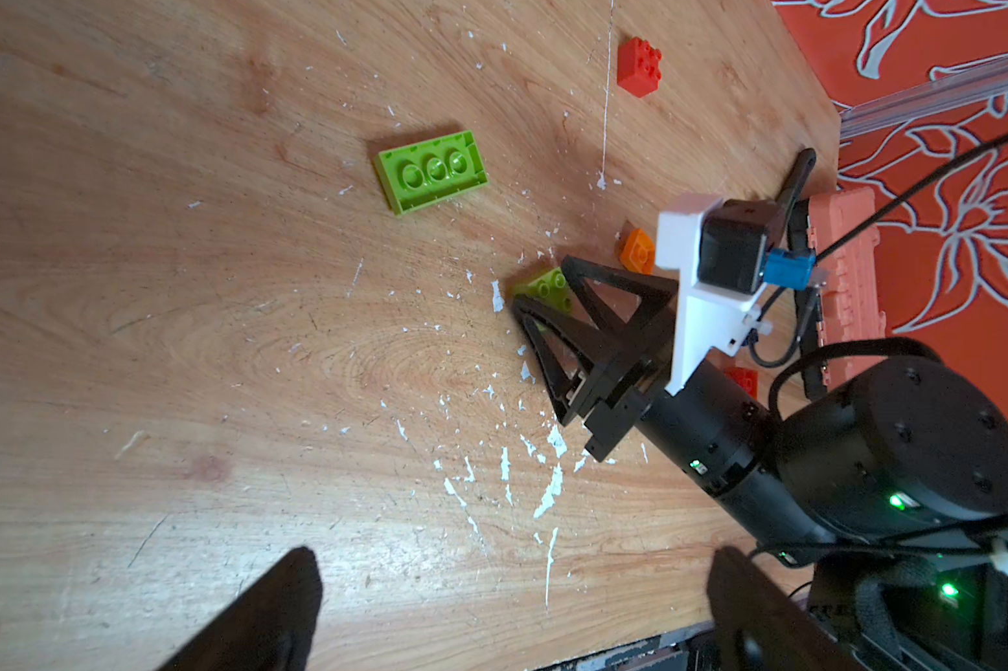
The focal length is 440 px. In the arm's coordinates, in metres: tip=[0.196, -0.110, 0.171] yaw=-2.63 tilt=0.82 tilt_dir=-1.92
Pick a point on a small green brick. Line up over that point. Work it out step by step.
Small green brick: at (429, 171)
Spot straight below the gripper: (313, 438)
Gap right in the picture ≈ 0.056 m
Gap up in the picture ≈ 0.135 m
Picture right, in the arm's axes = (cos(yaw), sin(yaw)) = (cos(-2.63), sin(-2.63)) = (-0.872, -0.490)
Picture up, in the arm's axes = (-sin(yaw), cos(yaw)) = (0.490, -0.872)
Move = gap right × picture right + gap up × picture up = 0.056 × (-0.872, -0.490) + 0.135 × (0.490, -0.872) = (0.017, -0.145) m
Target = tip + move = (0.196, -0.110) + (0.017, -0.145) = (0.213, -0.255) m
Length of the move = √(0.017² + (-0.145)²) = 0.146 m
Lined up before the move (within 0.02 m)? 0.146 ≥ 0.02, so no
